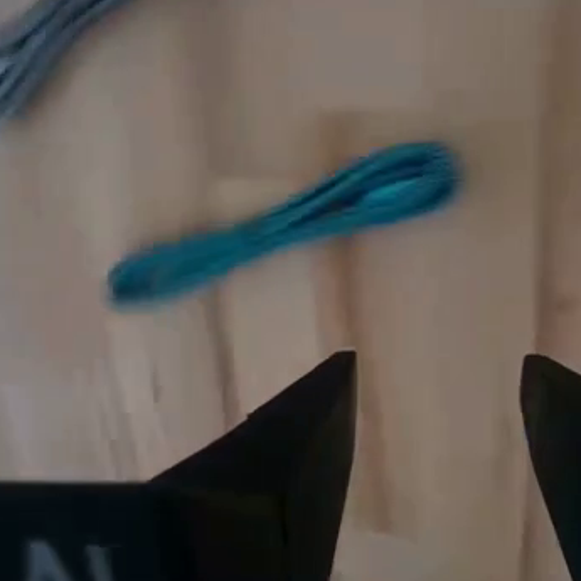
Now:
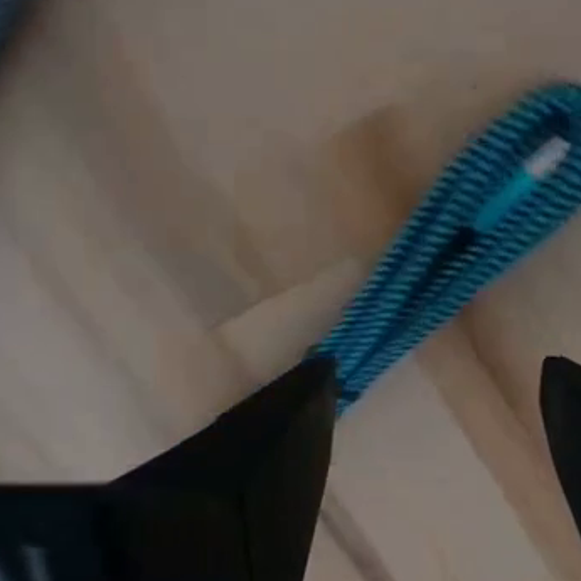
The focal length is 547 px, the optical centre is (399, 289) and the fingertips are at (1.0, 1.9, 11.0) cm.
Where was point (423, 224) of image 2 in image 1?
[337, 184]
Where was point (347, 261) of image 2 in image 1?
[292, 181]
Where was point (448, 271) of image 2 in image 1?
[341, 215]
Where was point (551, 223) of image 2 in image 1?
[400, 215]
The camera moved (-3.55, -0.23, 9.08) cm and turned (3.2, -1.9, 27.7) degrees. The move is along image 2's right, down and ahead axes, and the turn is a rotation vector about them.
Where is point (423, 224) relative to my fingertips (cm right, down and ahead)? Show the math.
In image 1: (337, 184)
Lens distortion: small
Corrected for the turn = (337, 184) rotated by (-3.2, 1.9, -27.7) degrees = (321, 251)
Disparity in x = 321 - 423 = -102 px
Pixels from centre = 321 - 399 = -78 px
Depth = (focal length * move right - pixels from centre * move ahead) / disparity = (547 * (-3.55) - (-78) * 9.08) / (-102) = (-1941.85 - (-708.24)) / (-102) = -1233.61 / (-102) = 12.1 cm
Right of the camera = (x - centre x) * depth / focal length = (423 - 399) * 12.1 / 547 = 0.5 cm
Down from the camera = (y - centre y) * depth / focal length = (224 - 289) * 12.1 / 547 = -1.4 cm
From the fingertips = (right, down, depth) - fingertips = (0.5, -1.4, 12.1) - (1.0, 1.9, 11.0) = (-0.5, -3.3, 1.1) cm
Between the fingers? no
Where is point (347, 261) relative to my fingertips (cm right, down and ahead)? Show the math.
In image 1: (292, 181)
Lens distortion: small
Corrected for the turn = (292, 181) rotated by (-3.2, 1.9, -27.7) degrees = (281, 269)
Disparity in x = 281 - 347 = -66 px
Pixels from centre = 281 - 399 = -118 px
Depth = (focal length * move right - pixels from centre * move ahead) / disparity = (547 * (-3.55) - (-118) * 9.08) / (-66) = (-1941.85 - (-1071.44)) / (-66) = -870.41 / (-66) = 13.2 cm
Right of the camera = (x - centre x) * depth / focal length = (347 - 399) * 13.2 / 547 = -1.3 cm
Down from the camera = (y - centre y) * depth / focal length = (261 - 289) * 13.2 / 547 = -0.7 cm
From the fingertips = (right, down, depth) - fingertips = (-1.3, -0.7, 13.2) - (1.0, 1.9, 11.0) = (-2.3, -2.6, 2.2) cm
Between the fingers? no
